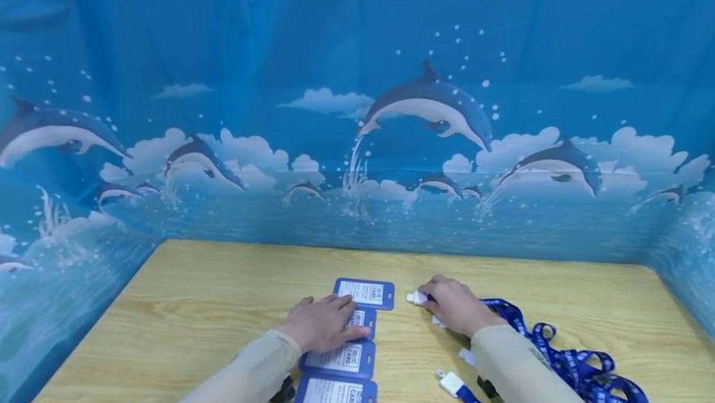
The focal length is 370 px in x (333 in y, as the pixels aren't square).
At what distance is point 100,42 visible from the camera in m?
0.495

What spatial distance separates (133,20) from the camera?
1.571 feet

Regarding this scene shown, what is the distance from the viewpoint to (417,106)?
1.762ft

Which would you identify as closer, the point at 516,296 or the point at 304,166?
the point at 304,166

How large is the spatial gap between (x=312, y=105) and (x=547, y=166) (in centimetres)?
37.8

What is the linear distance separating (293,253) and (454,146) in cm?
40.0

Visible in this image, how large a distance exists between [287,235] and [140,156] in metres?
0.314

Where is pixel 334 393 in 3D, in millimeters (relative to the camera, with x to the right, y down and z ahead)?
(-32, 296, 516)

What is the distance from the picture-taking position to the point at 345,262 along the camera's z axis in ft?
2.476

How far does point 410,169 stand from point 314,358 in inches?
14.13

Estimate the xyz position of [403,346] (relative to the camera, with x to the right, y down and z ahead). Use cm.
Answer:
(7.2, 25.4, 59.1)

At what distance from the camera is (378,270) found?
734mm

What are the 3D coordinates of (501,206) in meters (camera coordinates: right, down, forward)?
(0.247, 0.010, 0.653)

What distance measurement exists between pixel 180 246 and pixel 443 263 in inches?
21.59

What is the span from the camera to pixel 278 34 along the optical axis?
1.583 ft

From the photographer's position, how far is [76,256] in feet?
1.996

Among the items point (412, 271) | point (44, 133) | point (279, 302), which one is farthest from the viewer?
point (412, 271)

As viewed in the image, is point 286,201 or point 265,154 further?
point 286,201

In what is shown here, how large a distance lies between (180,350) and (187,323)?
0.054 meters

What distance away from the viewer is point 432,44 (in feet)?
1.571

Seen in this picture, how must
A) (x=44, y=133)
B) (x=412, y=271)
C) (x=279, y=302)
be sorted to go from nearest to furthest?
1. (x=44, y=133)
2. (x=279, y=302)
3. (x=412, y=271)

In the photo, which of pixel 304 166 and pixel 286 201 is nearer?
pixel 304 166

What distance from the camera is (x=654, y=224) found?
0.687 meters
